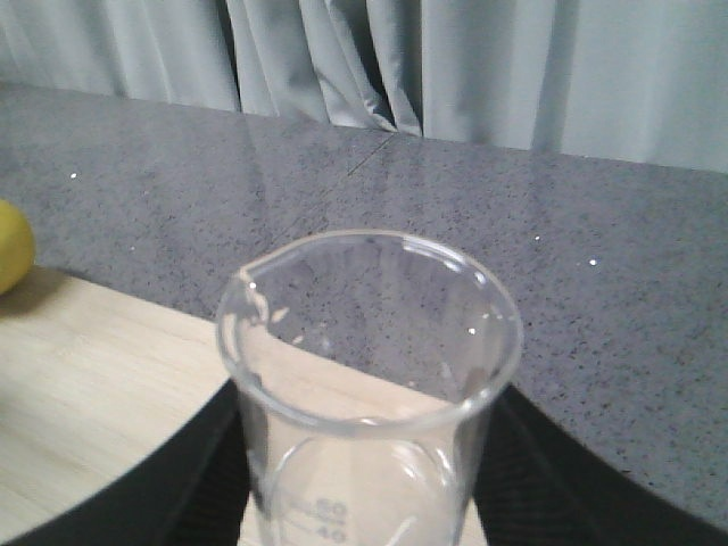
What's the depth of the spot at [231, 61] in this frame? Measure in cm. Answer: 64.4 centimeters
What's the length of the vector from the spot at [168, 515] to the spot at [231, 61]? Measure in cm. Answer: 64.6 centimeters
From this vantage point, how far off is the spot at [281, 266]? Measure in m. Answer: 0.100 meters
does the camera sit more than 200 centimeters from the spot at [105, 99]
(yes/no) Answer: no
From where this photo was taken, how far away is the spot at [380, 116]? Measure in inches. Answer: 22.4 inches
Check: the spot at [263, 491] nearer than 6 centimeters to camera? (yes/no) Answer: no
